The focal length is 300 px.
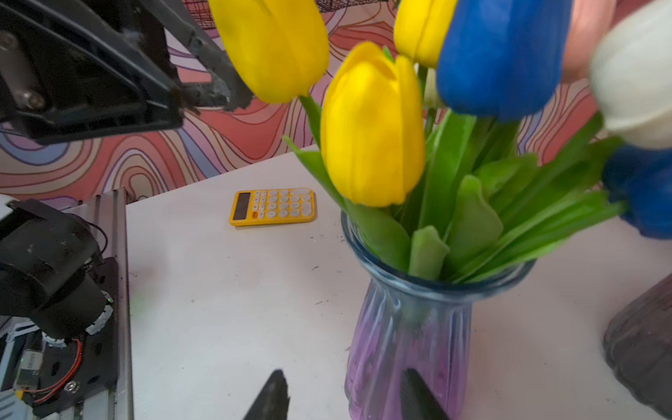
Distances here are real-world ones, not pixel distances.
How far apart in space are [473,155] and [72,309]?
43.0 cm

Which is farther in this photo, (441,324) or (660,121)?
(441,324)

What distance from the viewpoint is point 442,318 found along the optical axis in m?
0.17

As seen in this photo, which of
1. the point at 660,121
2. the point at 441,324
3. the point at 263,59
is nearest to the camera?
the point at 660,121

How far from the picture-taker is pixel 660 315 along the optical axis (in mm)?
256

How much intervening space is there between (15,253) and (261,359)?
24.6cm

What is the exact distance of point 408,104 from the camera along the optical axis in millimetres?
84

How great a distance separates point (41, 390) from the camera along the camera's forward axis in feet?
1.02

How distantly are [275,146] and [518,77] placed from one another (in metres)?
0.70

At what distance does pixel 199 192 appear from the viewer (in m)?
0.59

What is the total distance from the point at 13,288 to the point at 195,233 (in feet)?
0.76

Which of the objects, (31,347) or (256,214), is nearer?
(31,347)

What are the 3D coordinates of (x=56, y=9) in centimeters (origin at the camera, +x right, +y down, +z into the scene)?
(-10.2, -6.8, 11.2)

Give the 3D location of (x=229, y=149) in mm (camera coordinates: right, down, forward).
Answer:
(-242, -127, 694)

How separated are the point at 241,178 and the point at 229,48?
0.55 metres

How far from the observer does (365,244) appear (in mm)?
141

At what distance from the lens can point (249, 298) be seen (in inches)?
15.70

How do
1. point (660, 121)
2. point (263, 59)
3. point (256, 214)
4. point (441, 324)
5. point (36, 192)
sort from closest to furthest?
point (660, 121) → point (263, 59) → point (441, 324) → point (256, 214) → point (36, 192)

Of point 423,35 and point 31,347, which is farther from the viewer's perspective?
point 31,347

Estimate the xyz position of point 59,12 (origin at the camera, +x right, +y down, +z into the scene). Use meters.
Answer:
(-0.101, -0.067, 0.113)

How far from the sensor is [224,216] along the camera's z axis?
53.4 centimetres

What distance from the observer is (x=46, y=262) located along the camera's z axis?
0.30 m

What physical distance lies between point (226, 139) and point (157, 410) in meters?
0.51
